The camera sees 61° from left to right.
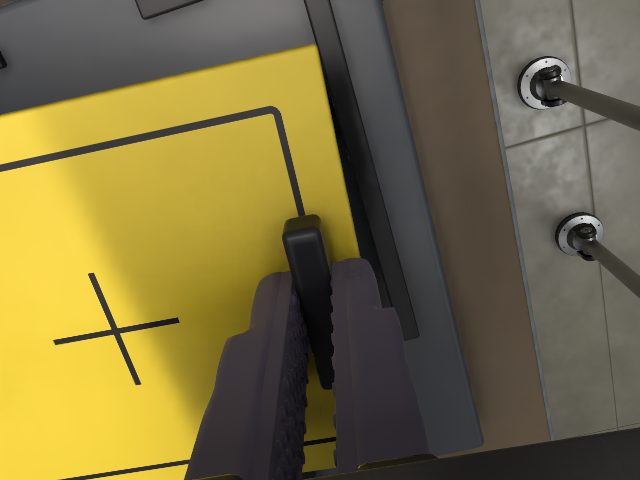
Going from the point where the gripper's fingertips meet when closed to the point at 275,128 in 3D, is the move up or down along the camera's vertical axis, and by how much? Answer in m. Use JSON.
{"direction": "up", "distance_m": 0.044}

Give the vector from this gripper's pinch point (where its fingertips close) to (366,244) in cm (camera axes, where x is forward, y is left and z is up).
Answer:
(5.5, -1.8, 1.4)

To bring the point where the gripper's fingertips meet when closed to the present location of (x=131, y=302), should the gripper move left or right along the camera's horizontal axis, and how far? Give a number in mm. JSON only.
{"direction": "left", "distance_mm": 54}

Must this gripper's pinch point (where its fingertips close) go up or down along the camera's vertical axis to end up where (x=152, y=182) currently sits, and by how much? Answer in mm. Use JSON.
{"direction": "up", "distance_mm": 31}

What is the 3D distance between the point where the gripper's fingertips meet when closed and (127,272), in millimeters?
55

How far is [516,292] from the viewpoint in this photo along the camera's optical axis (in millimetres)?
232

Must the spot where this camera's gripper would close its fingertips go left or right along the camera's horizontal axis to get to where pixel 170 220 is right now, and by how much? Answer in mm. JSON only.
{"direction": "left", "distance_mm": 40}

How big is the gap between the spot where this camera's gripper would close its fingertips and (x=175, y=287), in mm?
41

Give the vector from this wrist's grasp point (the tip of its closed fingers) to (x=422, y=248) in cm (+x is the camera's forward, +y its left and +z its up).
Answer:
(5.5, -3.9, 1.3)

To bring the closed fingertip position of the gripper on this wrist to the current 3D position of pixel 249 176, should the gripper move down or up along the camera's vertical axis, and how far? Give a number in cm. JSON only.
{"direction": "up", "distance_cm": 3.2}

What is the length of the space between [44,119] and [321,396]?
0.110 metres

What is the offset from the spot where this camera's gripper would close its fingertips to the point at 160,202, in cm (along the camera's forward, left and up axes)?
(-0.8, 4.2, 2.6)

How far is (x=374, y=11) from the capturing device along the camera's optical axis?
0.174 meters

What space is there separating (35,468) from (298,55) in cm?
16.1

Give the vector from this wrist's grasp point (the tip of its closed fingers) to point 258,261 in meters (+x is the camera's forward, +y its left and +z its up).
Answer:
(-0.002, 0.017, 0.010)

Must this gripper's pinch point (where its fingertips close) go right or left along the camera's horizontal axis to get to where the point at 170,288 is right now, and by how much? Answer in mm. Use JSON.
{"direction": "left", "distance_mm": 43}

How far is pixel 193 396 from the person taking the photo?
0.169 m

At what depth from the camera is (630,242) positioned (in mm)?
1166

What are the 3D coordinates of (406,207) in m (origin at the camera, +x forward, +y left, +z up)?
(0.200, -0.032, 0.012)

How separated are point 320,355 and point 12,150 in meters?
0.096
